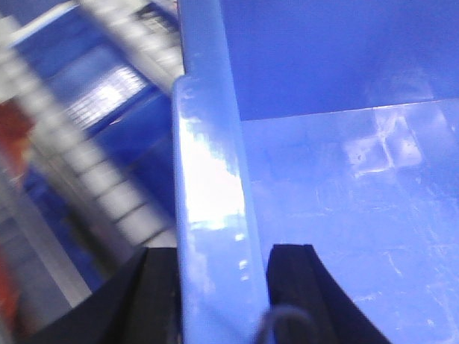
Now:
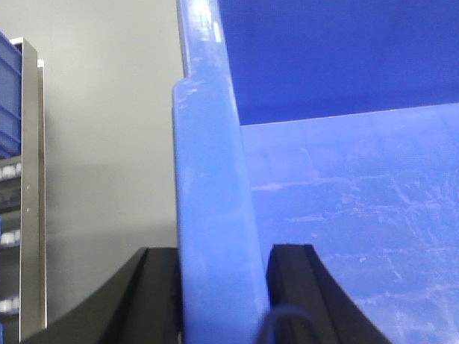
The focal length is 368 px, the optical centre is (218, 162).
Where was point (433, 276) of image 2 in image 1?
[434, 274]
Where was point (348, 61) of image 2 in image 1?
[348, 60]
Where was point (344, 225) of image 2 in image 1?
[344, 223]
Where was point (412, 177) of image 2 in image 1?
[412, 176]
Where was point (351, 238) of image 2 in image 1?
[351, 236]
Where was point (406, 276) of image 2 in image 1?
[406, 274]
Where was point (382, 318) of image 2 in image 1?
[383, 315]
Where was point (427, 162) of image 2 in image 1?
[427, 160]
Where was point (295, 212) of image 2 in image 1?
[295, 210]
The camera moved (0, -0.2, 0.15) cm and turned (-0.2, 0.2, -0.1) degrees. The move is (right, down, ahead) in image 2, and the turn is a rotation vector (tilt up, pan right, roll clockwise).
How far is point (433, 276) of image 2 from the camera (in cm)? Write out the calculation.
Match in image 1: (434, 274)
Lens distortion: small
With the camera's turn undone = (434, 274) rotated by (0.2, -0.2, 0.1) degrees = (432, 273)
Shift in y = 273 − 276 = -3 px, too small to triangulate
Depth ≈ 27.2 cm
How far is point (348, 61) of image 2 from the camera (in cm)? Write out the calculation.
Match in image 1: (348, 60)
Lens distortion: small
With the camera's turn undone = (348, 60) rotated by (0.2, -0.2, 0.1) degrees = (347, 59)
Shift in y = 59 − 61 = -2 px, too small to triangulate
Depth ≈ 26.7 cm
